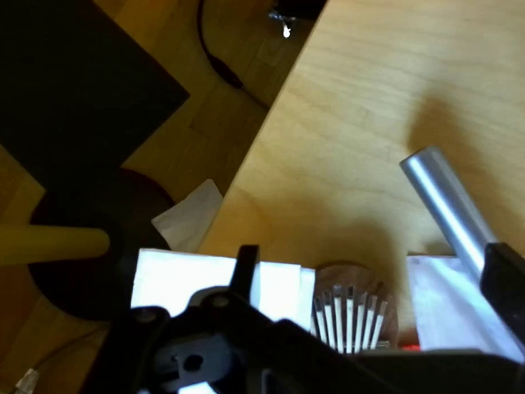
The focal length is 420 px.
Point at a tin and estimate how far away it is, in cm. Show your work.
Pixel: (352, 306)
Edge pixels: (313, 305), (394, 310)
Apparent span = sqrt((394 - 313)^2 + (310 - 305)^2) = 81 px
Physical span ≈ 4.0 cm
Depth = focal length * physical span / apparent span = 420 * 4.0 / 81 = 20.7 cm
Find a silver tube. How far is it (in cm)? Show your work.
Pixel: (447, 204)
Edge pixels: (438, 224), (473, 201)
Apparent span = sqrt((473 - 438)^2 + (224 - 201)^2) = 42 px
Physical span ≈ 2.0 cm
Depth = focal length * physical span / apparent span = 420 * 2.0 / 42 = 20.0 cm
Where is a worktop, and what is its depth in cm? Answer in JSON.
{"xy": [496, 74], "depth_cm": 22.8}
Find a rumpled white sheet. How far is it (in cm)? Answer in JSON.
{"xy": [435, 306], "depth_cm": 20.7}
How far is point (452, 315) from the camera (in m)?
0.208
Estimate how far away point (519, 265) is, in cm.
13.7
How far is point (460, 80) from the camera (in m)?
0.227
